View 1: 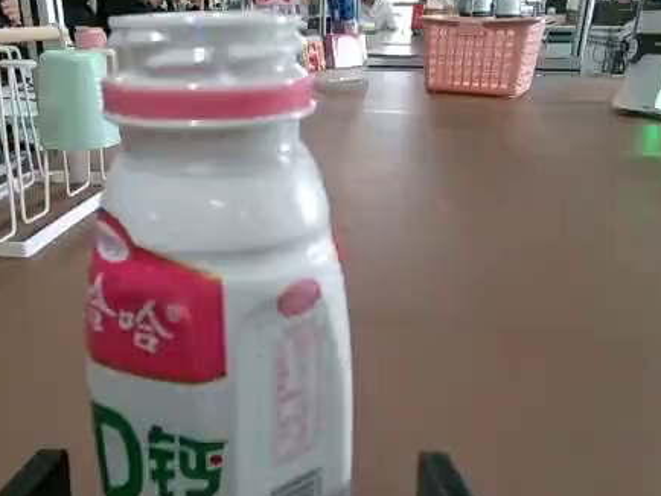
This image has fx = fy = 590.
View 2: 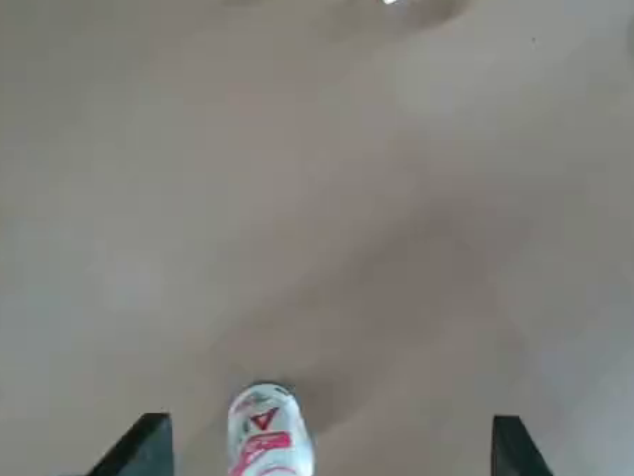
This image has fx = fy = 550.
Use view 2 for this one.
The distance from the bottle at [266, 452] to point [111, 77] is 14.5 inches.
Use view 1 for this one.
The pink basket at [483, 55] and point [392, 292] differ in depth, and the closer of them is point [392, 292].
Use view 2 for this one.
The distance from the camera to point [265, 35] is 21.6 inches.
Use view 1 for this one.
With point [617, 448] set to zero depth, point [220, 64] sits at -7.6 inches.
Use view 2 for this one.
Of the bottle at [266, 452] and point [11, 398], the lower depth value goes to the bottle at [266, 452].
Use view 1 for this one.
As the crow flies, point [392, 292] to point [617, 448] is 7.5 inches.
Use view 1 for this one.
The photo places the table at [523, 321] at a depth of 16.2 inches.
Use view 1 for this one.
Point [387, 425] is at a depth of 12.0 inches.
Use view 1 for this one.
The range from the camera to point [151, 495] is 4.7 inches.
